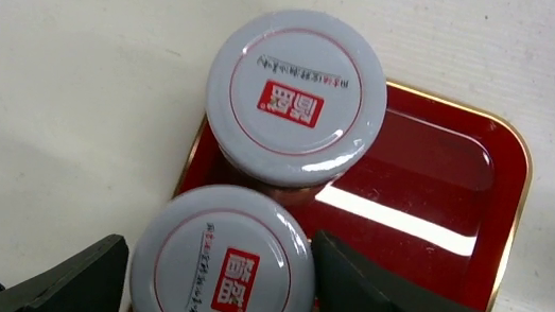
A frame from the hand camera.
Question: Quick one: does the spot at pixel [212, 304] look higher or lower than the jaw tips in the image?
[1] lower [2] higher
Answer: 1

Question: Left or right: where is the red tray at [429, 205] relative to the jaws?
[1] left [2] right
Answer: 2

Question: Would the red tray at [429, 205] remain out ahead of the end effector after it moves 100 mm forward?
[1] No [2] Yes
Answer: 1

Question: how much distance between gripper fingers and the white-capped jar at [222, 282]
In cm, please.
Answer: 1.9 cm

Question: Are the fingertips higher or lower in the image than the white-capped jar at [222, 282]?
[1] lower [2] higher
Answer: 2

